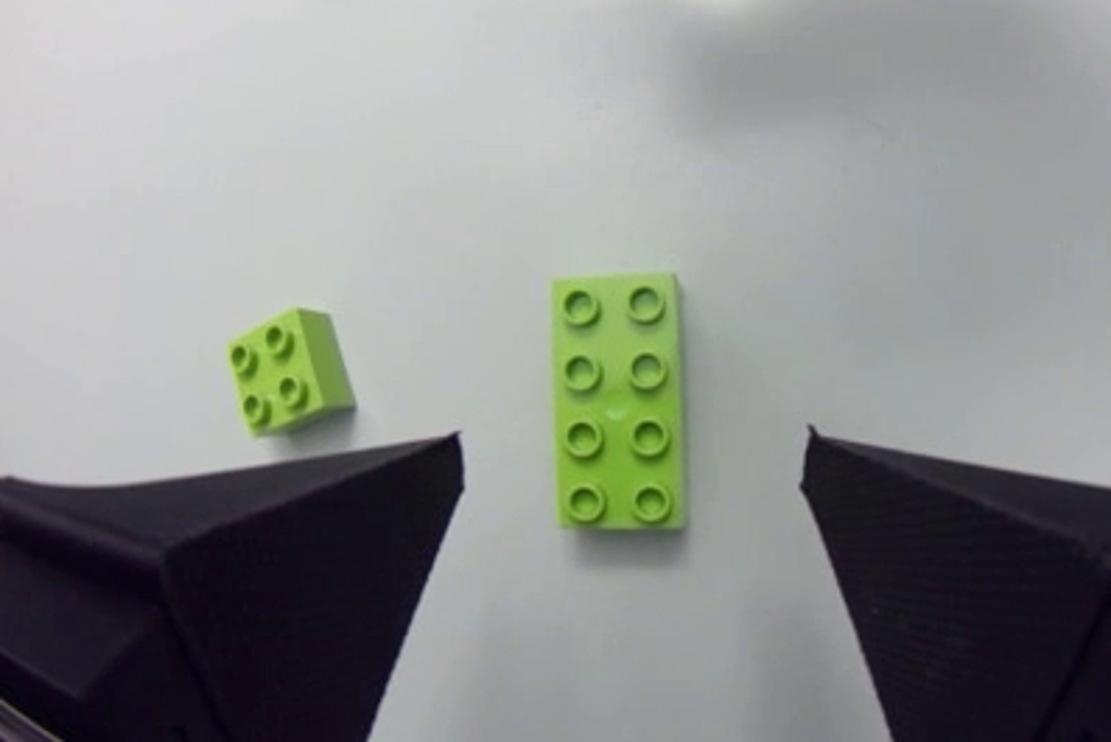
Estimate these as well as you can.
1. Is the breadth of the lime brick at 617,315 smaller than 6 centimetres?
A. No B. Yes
B.
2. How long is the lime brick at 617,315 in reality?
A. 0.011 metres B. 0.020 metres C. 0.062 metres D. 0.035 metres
C.
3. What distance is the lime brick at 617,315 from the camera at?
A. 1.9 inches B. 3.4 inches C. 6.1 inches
C.
